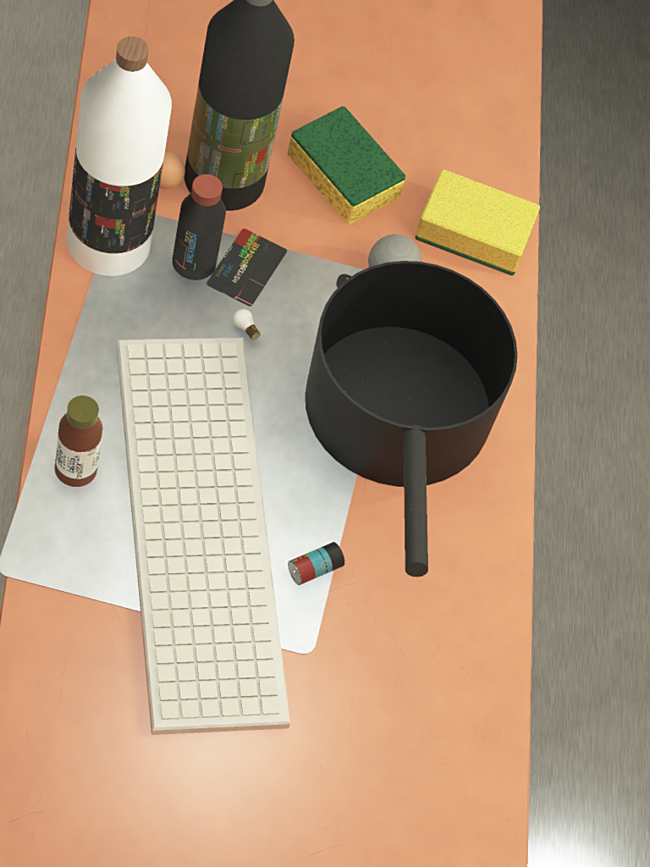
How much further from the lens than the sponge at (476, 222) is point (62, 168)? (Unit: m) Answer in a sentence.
Depth difference is 0.90m.
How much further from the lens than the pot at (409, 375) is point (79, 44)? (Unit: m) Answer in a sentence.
Depth difference is 1.09m.
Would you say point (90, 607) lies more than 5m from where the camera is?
No
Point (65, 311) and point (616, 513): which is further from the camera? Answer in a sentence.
Point (616, 513) is the farther one.
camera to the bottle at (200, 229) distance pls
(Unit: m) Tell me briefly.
Maybe 2.52m.
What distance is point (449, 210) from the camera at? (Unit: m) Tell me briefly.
About 2.64m.
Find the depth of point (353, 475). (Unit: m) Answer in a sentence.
It's 2.50m away.
